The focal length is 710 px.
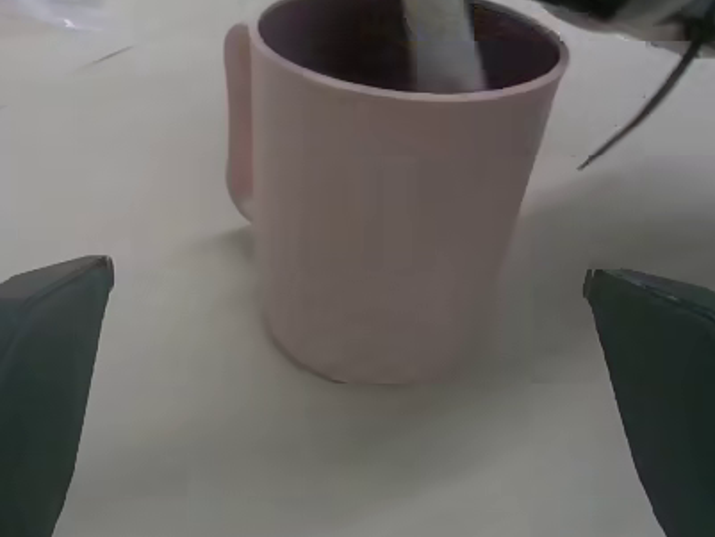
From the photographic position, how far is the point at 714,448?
0.250 ft

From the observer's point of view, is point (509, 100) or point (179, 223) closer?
point (509, 100)

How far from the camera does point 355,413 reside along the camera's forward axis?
7.91 inches

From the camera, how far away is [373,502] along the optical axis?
0.178m

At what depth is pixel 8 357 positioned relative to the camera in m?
0.065

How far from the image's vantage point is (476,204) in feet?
0.579

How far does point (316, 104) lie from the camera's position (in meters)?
0.159

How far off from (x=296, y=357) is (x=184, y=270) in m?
0.058

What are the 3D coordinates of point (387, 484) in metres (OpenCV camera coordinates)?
(0.007, 0.055, 0.183)

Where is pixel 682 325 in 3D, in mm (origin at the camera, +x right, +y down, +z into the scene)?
(36, 6, 82)

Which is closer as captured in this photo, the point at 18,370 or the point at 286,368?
the point at 18,370

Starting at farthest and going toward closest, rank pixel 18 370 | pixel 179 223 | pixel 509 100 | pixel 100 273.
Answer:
pixel 179 223 → pixel 509 100 → pixel 100 273 → pixel 18 370

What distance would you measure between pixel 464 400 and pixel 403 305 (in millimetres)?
38

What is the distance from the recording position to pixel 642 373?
0.091 meters

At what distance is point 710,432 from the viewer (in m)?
0.077

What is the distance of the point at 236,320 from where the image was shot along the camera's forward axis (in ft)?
0.744

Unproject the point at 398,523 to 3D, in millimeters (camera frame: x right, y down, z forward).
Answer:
(10, 62, 174)

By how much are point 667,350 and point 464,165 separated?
8.8 cm

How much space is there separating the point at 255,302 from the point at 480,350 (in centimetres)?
7.4

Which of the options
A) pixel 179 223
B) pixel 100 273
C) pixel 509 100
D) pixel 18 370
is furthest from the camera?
pixel 179 223

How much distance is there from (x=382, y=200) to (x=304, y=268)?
0.034 metres

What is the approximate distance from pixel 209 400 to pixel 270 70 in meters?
0.094
